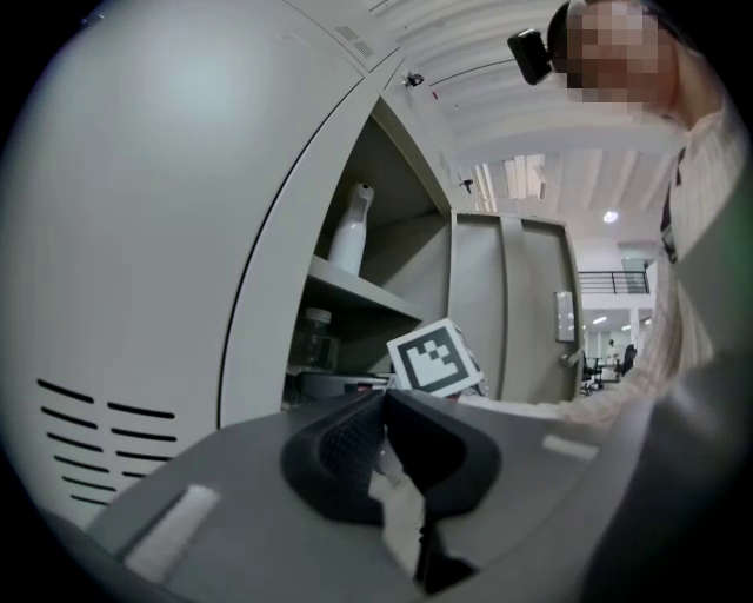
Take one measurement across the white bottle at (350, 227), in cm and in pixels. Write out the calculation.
Physical span ≈ 4.5 cm
Edge pixels: (338, 225), (366, 231)
Apparent span = √((366 - 338)² + (231 - 225)²) = 29 px
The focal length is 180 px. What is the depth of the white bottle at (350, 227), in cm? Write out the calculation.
Distance from the camera = focal length × physical span / apparent span = 180 × 4.5 / 29 = 27.9 cm
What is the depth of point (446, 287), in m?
0.31
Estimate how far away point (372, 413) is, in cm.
9.1
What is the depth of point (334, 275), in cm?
17.2
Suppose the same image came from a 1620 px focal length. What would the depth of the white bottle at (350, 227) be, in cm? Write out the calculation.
Distance from the camera = focal length × physical span / apparent span = 1620 × 4.5 / 29 = 251.4 cm
